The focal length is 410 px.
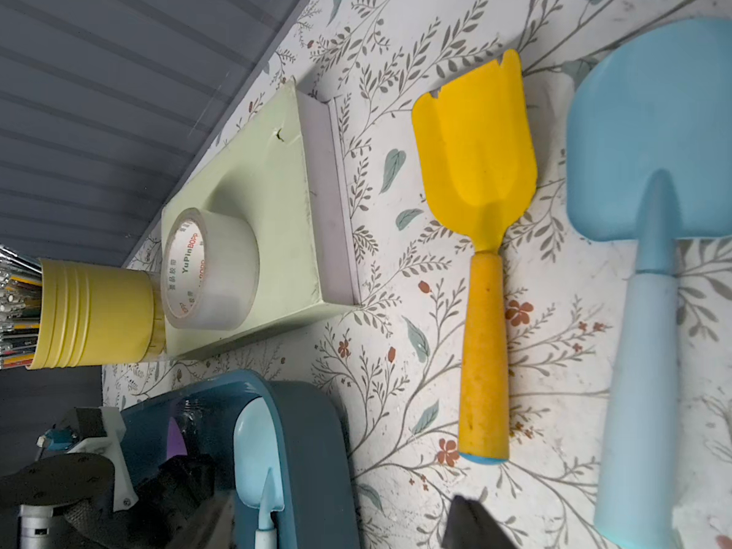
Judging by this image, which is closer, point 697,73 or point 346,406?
point 697,73

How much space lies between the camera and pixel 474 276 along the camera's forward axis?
0.23 m

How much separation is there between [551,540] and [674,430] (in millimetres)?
82

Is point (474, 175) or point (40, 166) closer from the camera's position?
point (474, 175)

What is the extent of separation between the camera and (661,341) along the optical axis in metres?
0.17

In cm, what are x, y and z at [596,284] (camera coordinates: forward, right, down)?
(20.7, 11.2, 0.5)

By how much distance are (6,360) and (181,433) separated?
19.0 centimetres

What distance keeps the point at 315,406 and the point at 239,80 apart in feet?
1.29

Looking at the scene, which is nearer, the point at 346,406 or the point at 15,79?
the point at 346,406

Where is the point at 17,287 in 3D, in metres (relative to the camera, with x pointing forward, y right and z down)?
(0.404, -0.358, 0.013)

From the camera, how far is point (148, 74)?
477 mm

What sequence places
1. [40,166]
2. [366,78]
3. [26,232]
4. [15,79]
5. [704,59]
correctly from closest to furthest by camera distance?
[704,59] → [366,78] → [15,79] → [40,166] → [26,232]

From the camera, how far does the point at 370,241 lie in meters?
0.31

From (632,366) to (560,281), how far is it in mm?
55

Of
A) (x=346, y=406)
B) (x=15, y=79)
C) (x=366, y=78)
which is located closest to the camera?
(x=346, y=406)

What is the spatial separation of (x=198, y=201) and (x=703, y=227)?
1.344 ft

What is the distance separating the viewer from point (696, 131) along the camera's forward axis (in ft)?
0.59

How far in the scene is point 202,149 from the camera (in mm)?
569

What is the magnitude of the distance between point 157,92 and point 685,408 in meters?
0.57

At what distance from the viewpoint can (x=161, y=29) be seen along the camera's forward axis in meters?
0.44

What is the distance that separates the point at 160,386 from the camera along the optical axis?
1.825ft

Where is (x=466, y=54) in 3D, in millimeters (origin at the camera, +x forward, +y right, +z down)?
(274, 64, -132)

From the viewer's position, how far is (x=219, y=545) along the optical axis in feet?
0.24
